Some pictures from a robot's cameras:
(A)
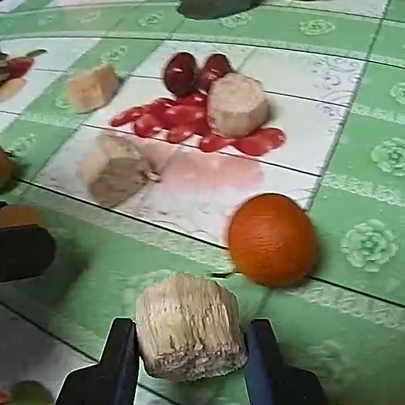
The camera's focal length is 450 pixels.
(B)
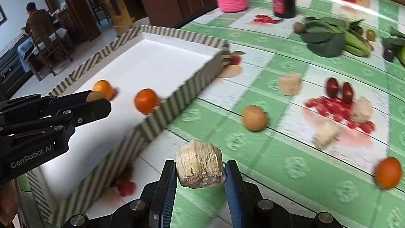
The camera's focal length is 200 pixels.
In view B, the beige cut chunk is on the right.
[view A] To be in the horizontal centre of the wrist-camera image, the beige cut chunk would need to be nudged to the right.
